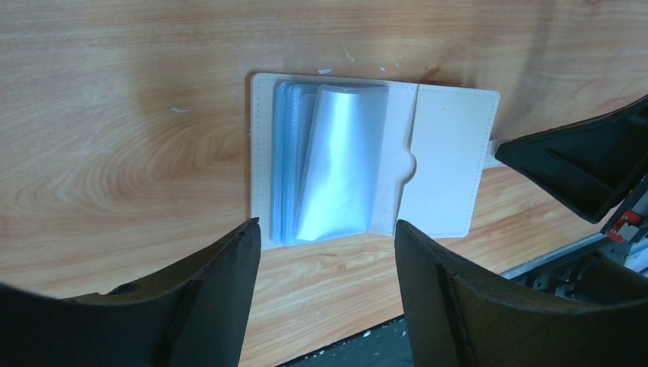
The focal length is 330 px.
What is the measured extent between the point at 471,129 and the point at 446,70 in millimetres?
43

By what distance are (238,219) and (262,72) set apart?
84mm

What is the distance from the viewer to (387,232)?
232mm

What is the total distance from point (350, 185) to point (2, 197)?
0.540ft

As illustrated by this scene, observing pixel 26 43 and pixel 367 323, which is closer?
pixel 26 43

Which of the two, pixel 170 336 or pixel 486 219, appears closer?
pixel 170 336

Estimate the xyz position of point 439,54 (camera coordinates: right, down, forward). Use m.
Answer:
(0.070, -0.085, 0.212)

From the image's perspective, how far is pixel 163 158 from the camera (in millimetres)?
165

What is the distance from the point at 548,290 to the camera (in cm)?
38.0

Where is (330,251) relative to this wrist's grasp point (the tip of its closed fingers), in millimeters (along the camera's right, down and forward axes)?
(2, 28, 84)

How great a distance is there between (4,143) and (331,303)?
0.209 meters

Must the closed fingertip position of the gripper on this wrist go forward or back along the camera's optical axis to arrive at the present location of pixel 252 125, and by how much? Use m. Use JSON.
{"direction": "forward", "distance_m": 0.028}

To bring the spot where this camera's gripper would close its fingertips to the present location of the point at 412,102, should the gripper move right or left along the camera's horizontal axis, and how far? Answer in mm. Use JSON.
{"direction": "right", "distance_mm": 51}

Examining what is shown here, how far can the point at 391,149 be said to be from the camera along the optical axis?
0.211m

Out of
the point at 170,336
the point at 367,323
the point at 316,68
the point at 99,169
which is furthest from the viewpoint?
the point at 367,323

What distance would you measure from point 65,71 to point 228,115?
6.9 cm

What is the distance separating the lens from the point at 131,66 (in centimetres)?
14.6

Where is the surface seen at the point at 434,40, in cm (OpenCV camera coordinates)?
(6.6, -9.2, 20.7)

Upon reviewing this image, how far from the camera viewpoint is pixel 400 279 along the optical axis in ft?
0.440

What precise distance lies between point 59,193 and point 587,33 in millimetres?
375

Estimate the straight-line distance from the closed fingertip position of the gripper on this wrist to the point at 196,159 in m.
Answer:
0.078

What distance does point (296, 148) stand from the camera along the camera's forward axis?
182 mm

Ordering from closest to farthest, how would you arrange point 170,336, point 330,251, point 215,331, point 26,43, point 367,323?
1. point 170,336
2. point 215,331
3. point 26,43
4. point 330,251
5. point 367,323

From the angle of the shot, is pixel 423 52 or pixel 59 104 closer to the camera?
pixel 59 104

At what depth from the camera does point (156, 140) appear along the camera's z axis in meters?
0.161

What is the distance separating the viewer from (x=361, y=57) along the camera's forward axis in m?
0.190

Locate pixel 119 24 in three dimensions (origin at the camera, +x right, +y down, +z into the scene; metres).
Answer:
(-0.089, -0.069, 0.139)
